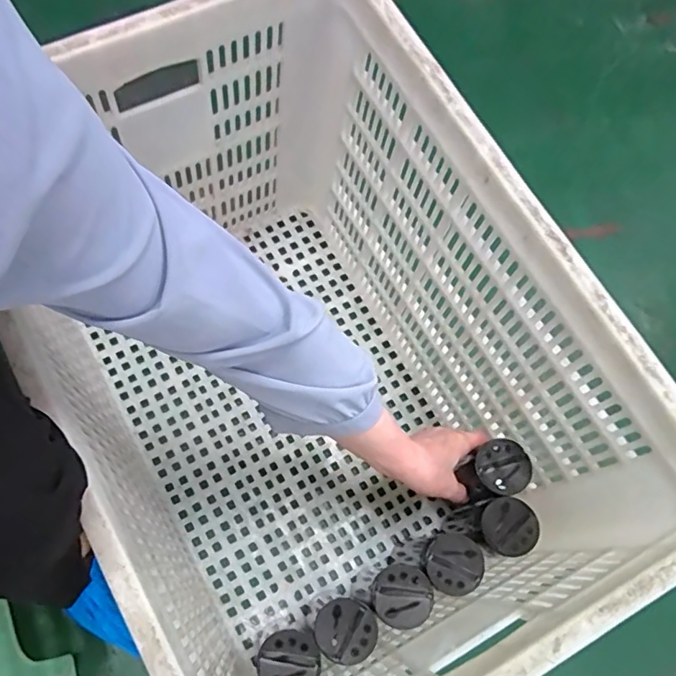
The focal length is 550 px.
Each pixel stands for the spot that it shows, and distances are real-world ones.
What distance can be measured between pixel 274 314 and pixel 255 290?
2.2cm

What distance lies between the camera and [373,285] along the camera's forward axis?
81.4cm

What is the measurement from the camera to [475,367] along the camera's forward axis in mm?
647

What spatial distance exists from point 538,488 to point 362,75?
0.481m

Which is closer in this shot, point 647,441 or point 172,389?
point 647,441

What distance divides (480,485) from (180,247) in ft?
1.470

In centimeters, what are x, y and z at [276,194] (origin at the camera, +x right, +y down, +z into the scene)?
(-9.2, -19.6, 81.6)

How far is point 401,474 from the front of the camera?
0.564 meters

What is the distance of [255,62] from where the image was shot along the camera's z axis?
605 mm

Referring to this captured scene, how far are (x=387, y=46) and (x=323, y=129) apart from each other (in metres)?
0.221

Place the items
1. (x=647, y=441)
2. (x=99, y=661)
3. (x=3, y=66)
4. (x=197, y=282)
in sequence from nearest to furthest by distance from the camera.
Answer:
(x=3, y=66) → (x=197, y=282) → (x=647, y=441) → (x=99, y=661)

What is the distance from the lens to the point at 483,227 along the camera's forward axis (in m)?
0.535

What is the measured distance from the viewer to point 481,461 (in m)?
0.608

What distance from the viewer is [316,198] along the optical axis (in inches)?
33.21

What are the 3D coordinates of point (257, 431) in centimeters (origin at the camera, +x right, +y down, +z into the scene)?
(-11.1, 13.0, 72.3)

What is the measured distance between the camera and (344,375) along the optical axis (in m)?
0.459

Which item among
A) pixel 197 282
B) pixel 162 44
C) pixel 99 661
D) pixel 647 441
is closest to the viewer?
pixel 197 282

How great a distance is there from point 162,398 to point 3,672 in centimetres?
36.2

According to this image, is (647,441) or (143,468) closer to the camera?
(647,441)

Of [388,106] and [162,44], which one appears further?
[388,106]

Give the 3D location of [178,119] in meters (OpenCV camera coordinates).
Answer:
(-0.171, -0.224, 0.606)

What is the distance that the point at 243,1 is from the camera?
0.539 m

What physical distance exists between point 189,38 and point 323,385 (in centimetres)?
34.7
